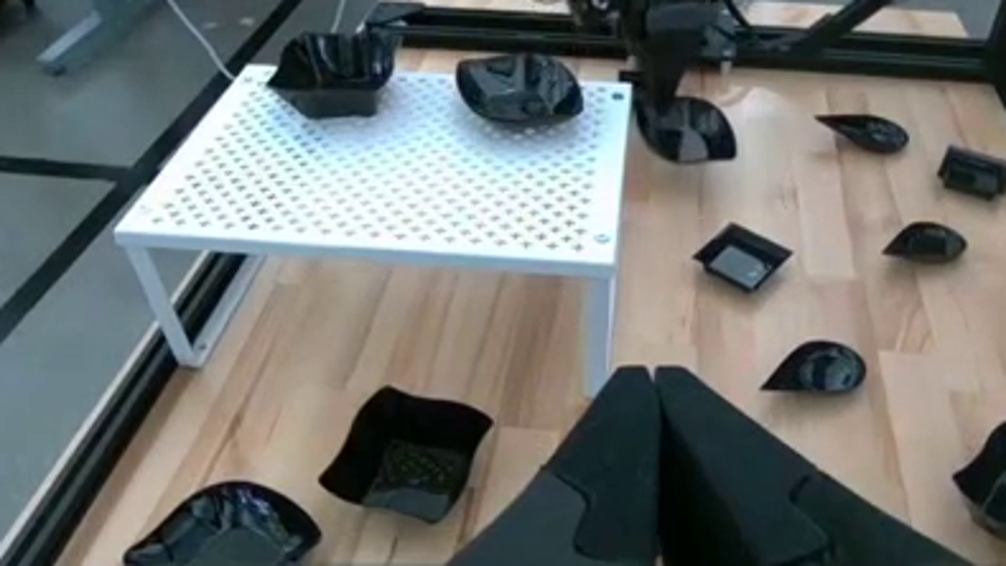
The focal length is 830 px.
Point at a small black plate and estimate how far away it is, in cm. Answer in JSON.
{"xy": [742, 258], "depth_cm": 70.0}
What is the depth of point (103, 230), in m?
2.025
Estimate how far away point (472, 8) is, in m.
1.025
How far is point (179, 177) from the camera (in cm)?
56.5
